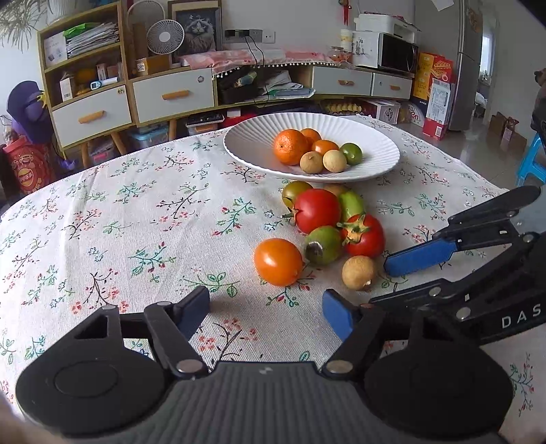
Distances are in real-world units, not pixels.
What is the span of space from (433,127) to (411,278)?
187.7 centimetres

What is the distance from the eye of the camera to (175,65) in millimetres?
949

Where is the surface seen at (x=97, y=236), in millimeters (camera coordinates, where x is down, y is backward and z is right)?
(3, -208, -162)

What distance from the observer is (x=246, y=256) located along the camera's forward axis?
0.192 m

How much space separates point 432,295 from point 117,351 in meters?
0.137

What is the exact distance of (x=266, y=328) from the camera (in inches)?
5.85

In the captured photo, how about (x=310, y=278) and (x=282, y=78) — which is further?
(x=282, y=78)

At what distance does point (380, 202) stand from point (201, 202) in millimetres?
189

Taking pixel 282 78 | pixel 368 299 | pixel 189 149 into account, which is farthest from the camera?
pixel 282 78

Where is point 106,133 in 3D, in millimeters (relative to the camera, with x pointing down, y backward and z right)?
(-448, -914, -711)

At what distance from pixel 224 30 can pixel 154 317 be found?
1.498 m

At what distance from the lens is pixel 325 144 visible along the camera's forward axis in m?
0.280

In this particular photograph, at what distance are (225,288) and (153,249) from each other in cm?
7.7

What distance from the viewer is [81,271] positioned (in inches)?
7.02

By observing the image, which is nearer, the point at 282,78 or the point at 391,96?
the point at 282,78

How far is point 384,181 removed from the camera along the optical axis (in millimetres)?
284

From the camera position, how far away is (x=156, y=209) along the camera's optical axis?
0.798ft

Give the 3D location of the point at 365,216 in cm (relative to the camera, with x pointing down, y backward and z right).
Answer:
(-1.3, -18.1, 7.6)

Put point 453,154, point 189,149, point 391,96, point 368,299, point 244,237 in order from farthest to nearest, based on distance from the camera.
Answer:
1. point 391,96
2. point 453,154
3. point 189,149
4. point 244,237
5. point 368,299

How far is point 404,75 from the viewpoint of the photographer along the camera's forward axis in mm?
1409

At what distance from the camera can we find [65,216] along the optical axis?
237mm

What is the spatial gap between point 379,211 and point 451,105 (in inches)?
76.15

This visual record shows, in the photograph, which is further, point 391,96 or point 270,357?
point 391,96
